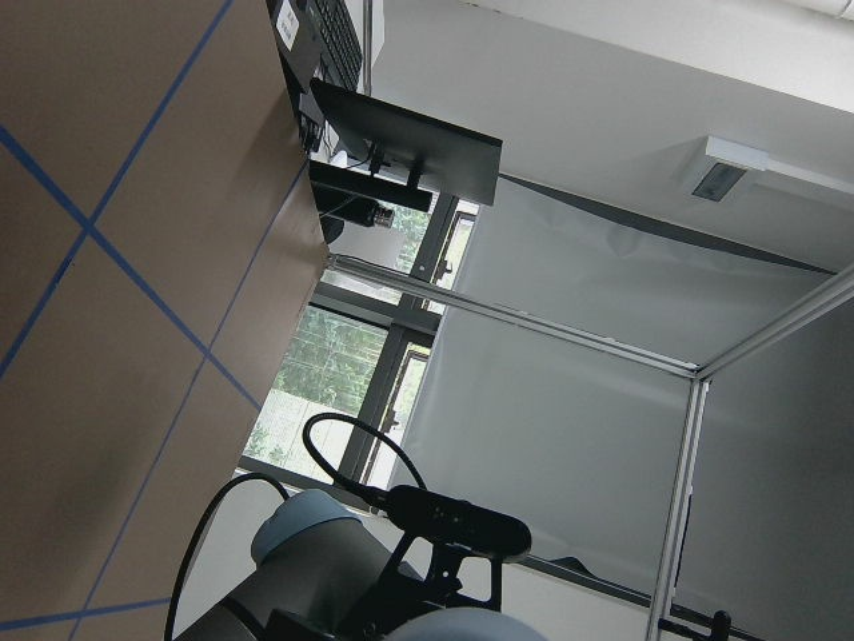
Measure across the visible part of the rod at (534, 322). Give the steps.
True size ≈ 87.1 cm
Edges: (330, 259), (694, 373)
Size in pixels = √((694 − 330)² + (373 − 259)²) = 381 px
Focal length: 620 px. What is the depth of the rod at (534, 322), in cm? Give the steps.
Depth = focal length × true size ÷ size in pixels = 620 × 87.1 ÷ 381 = 141.7 cm
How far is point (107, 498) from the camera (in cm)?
81.9
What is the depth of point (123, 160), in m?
0.63
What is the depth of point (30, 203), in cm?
52.8
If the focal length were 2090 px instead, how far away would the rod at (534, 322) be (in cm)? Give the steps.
Depth = focal length × true size ÷ size in pixels = 2090 × 87.1 ÷ 381 = 477.8 cm
